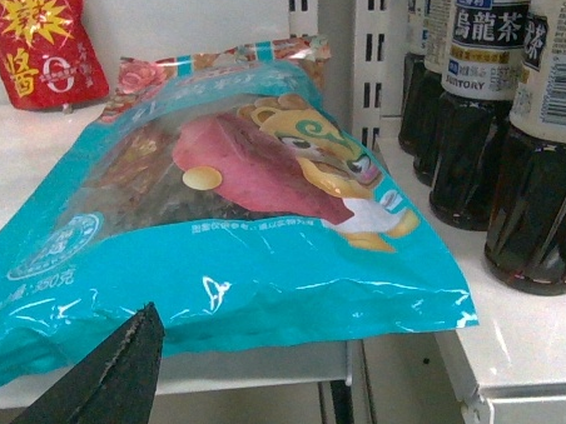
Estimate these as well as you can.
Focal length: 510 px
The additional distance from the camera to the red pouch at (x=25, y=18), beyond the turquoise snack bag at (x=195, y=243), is 261 mm.
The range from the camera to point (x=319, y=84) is 434 mm.
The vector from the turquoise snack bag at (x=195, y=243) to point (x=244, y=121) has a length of 112 mm.
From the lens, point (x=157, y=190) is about 249 mm away.
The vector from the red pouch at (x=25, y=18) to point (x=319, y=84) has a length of 271 mm.
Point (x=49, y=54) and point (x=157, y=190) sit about 304 mm from each other.
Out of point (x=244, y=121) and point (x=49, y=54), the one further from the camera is point (x=49, y=54).
